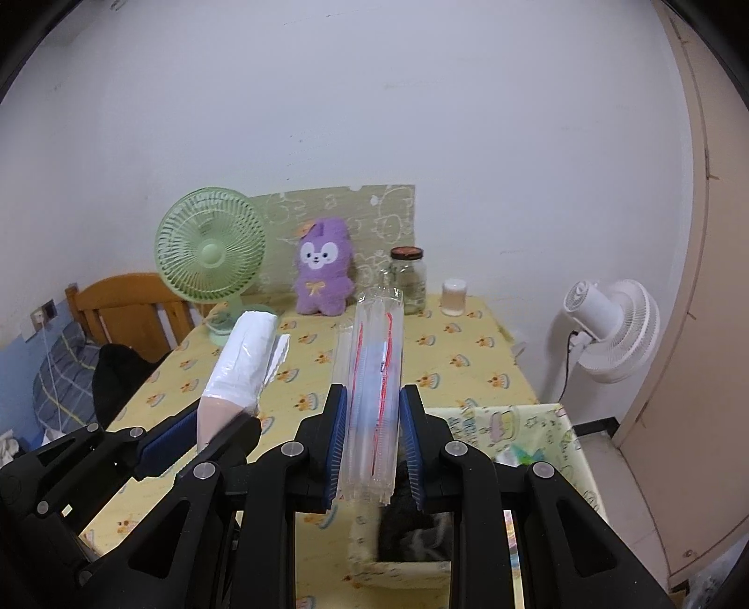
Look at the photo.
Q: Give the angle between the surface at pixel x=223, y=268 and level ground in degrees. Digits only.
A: 74
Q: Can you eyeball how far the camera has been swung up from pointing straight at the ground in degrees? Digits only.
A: 65
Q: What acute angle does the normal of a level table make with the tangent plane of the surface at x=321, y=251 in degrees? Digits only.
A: 39
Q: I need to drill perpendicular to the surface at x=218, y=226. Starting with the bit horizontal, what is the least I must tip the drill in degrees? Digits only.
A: 7
